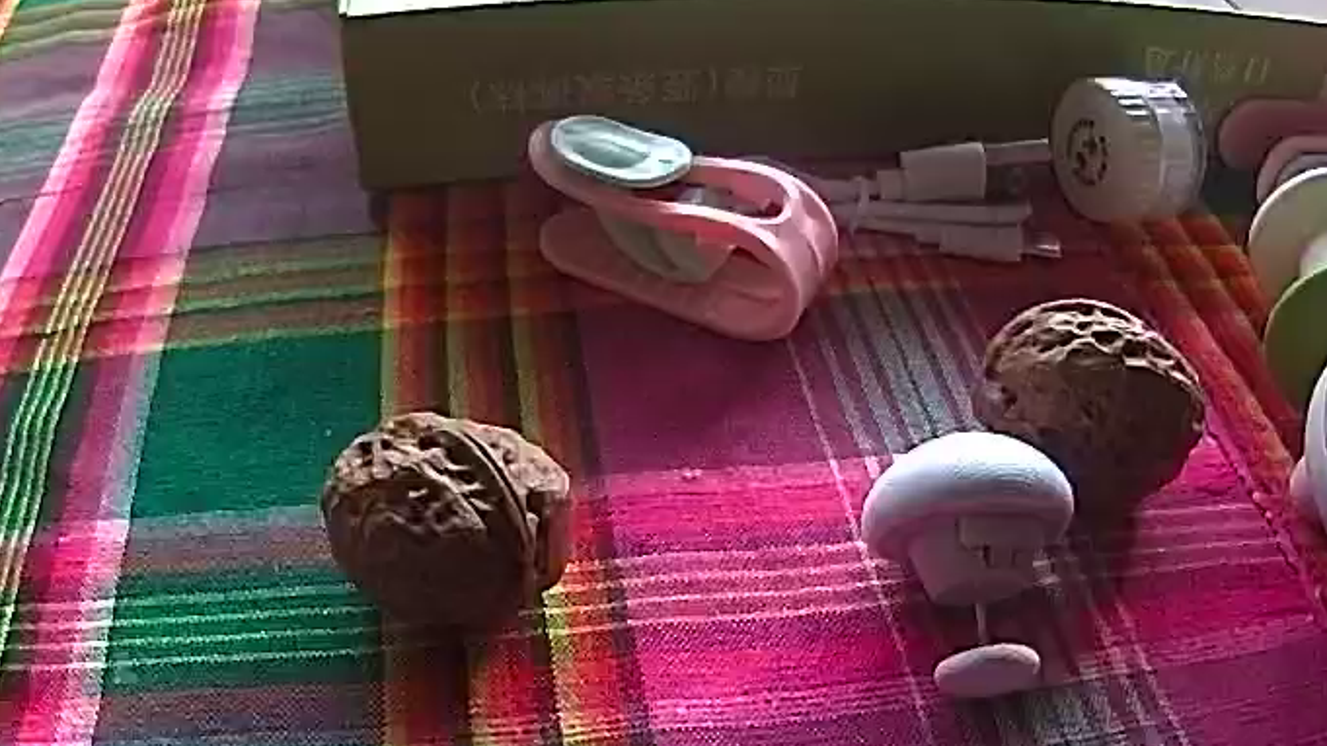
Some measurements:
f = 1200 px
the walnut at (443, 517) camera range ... 131 millimeters
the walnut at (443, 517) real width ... 28 millimeters
